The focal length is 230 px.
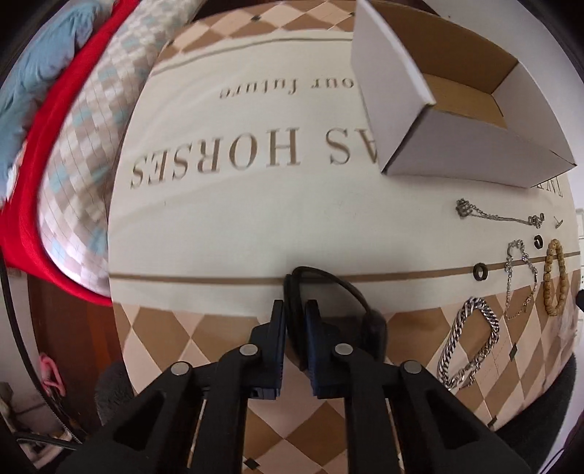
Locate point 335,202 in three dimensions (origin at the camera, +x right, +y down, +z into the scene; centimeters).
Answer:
(2.6, -2.7, 13.4)

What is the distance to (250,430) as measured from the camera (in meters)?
0.124

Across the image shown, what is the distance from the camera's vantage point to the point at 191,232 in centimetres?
14.0

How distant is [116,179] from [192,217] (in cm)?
10.5

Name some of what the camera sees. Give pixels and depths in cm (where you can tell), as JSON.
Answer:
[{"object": "heavy silver chain", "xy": [470, 342]}, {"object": "black band", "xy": [329, 282]}, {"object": "open cardboard box", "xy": [456, 146], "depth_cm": 8.5}, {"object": "wooden bead bracelet", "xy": [554, 276]}, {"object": "fine chain", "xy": [500, 216]}, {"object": "thin silver bracelet", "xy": [519, 280]}]

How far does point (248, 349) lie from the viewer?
78 millimetres

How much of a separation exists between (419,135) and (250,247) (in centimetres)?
11.3

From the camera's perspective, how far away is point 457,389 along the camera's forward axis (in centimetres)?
11.4

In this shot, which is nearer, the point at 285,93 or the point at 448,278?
the point at 448,278

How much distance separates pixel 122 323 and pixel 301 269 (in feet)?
0.512

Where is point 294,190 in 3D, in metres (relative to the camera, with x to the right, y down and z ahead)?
(0.000, -0.035, 0.136)

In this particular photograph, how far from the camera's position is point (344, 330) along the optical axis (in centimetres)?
12.7

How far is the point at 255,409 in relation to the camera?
126 millimetres

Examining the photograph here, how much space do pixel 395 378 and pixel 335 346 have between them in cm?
2.7

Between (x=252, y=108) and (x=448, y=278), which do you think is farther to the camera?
(x=252, y=108)

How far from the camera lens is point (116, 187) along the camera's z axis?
0.493 feet

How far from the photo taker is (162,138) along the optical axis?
15.0 centimetres
